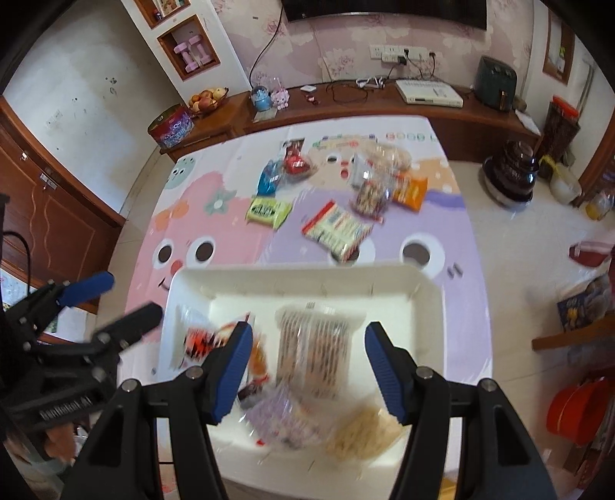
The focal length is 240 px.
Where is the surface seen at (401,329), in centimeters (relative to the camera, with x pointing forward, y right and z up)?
(26.4, 11.4, -7.8)

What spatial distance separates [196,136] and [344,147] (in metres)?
0.95

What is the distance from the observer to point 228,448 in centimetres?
22.9

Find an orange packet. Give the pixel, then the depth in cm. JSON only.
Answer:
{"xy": [411, 191], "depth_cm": 30.4}

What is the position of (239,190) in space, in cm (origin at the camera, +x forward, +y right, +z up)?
(42.7, -13.4, 14.4)

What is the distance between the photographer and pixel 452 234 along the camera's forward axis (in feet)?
0.96

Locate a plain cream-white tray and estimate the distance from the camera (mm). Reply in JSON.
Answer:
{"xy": [307, 280], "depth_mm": 268}

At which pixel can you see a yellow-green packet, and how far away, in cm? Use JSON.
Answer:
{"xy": [268, 210], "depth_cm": 36.5}

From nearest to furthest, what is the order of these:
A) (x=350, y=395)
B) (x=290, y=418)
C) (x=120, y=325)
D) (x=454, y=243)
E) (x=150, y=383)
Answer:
(x=120, y=325)
(x=290, y=418)
(x=350, y=395)
(x=454, y=243)
(x=150, y=383)

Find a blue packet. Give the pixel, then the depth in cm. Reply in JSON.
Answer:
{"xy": [270, 177], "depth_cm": 38.8}

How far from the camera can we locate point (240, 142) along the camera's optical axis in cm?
50.1

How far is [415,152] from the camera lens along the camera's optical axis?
36.8 centimetres

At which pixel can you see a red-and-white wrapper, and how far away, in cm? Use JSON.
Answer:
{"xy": [200, 340], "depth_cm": 24.5}

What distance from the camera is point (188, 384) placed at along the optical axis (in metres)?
0.07

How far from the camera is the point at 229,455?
0.21m

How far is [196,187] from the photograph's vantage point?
473mm

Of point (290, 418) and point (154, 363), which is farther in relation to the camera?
point (154, 363)

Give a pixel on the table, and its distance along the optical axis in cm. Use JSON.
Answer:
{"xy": [238, 246], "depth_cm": 37.3}

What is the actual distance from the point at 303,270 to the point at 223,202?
273 mm

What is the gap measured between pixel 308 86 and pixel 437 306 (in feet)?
4.72

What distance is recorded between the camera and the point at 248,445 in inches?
9.53

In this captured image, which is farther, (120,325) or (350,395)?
(350,395)

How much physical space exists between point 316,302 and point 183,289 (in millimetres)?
180
